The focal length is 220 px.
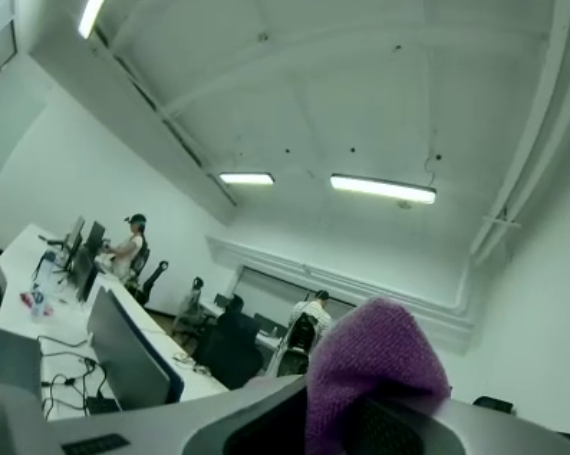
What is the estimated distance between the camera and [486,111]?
1403 mm

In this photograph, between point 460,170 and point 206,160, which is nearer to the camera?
point 460,170

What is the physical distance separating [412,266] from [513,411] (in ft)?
7.927

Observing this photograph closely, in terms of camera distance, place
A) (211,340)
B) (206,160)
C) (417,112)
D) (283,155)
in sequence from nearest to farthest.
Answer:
(211,340), (417,112), (283,155), (206,160)

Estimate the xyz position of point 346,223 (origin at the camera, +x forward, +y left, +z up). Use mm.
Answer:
(3866, -1112, 100)

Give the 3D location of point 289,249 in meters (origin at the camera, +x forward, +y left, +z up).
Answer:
(4.224, -0.077, -0.411)

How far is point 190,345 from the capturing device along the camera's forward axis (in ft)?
11.306

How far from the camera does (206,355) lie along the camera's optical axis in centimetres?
121.9

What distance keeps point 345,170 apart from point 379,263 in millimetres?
1553

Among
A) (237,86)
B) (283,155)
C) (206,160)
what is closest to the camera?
(237,86)

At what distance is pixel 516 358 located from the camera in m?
0.954

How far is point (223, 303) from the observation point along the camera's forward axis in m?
4.316

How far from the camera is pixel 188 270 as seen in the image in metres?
4.834

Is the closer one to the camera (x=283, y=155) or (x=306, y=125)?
(x=306, y=125)

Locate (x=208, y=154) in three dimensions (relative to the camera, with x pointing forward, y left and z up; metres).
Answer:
(4.637, 1.614, 1.559)

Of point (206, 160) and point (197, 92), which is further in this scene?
point (206, 160)

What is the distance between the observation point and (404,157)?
7.859 feet

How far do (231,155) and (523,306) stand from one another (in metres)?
4.962

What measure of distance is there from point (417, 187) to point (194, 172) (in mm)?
4433

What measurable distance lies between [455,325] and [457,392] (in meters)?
0.996

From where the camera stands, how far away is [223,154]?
4465mm

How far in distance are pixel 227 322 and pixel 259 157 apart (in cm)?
324.8

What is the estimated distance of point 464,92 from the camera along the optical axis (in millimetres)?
1430
